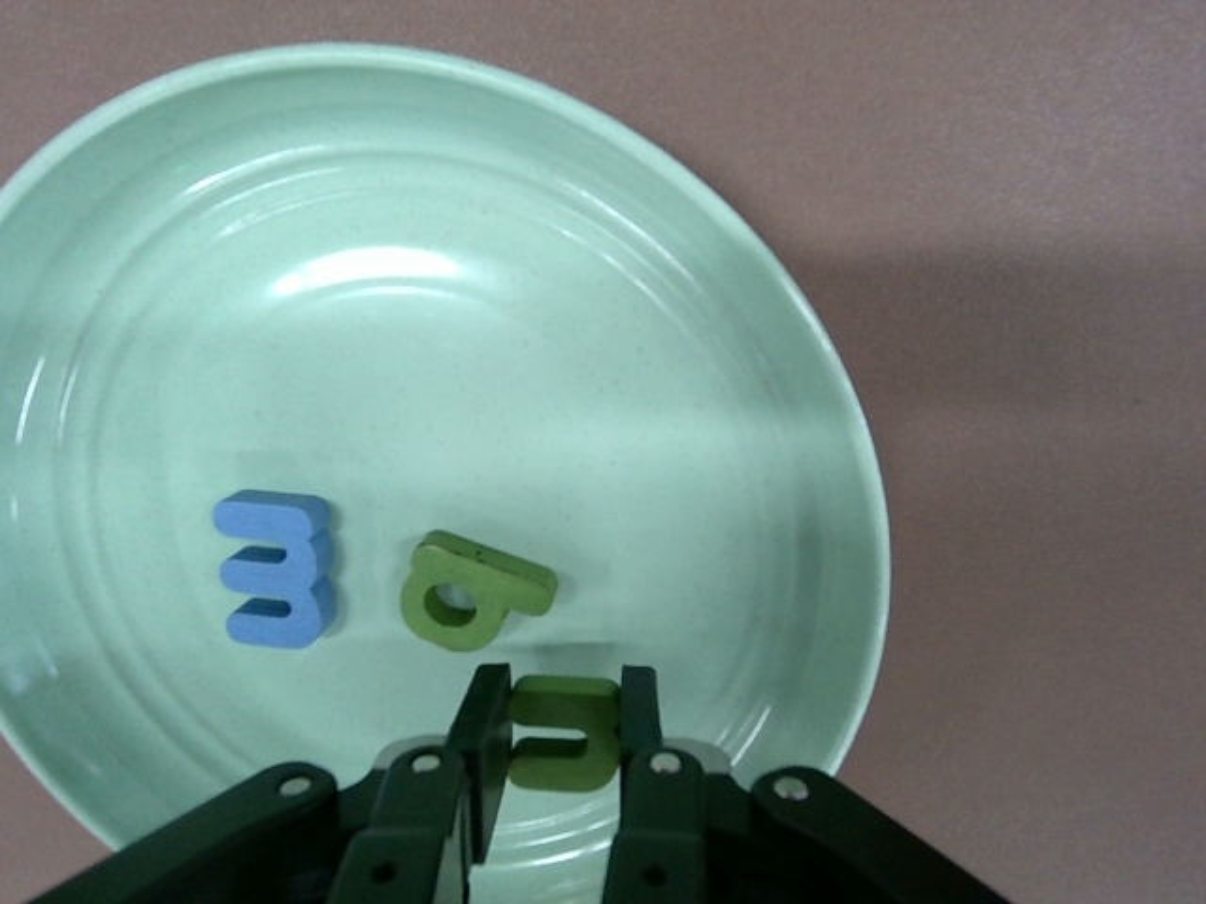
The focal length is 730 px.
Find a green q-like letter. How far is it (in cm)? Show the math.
Position in the image: (472, 592)
Opposite edges: (456, 650), (492, 549)
Span in the image = √((492 - 456)² + (650 - 549)²) = 107 px
Physical span ≈ 2.4 cm
Depth = focal length · physical span / span in the image = 730 · 2.4 / 107 = 16.4 cm
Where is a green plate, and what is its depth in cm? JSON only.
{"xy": [718, 338], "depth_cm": 14.3}
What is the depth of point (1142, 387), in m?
0.148
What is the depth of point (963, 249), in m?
0.143
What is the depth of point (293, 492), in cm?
16.7
